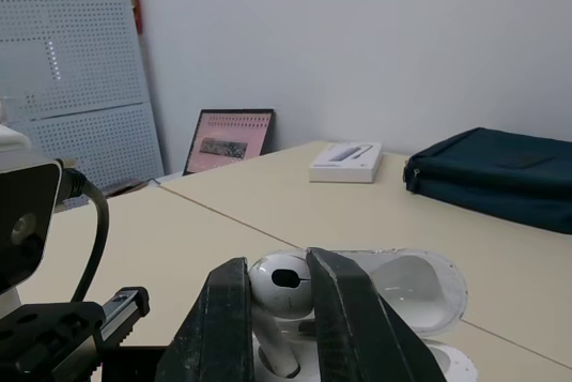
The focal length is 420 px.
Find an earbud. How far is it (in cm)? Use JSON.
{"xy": [279, 277], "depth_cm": 9.0}
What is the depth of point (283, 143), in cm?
100.6
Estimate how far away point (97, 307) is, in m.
0.144
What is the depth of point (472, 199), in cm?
50.6
